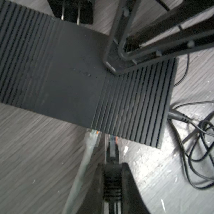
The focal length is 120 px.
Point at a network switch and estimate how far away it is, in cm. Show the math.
Location: (56, 74)
Edge pixels: (58, 118), (84, 27)
Size in the image = √((84 − 58)² + (118 − 27)²) = 95 px
Real size ≈ 6.8 cm
Depth = focal length × real size / size in the image = 120 × 6.8 / 95 = 8.6 cm
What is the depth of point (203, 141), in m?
0.113
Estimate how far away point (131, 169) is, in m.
0.109
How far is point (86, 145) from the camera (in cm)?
10.0
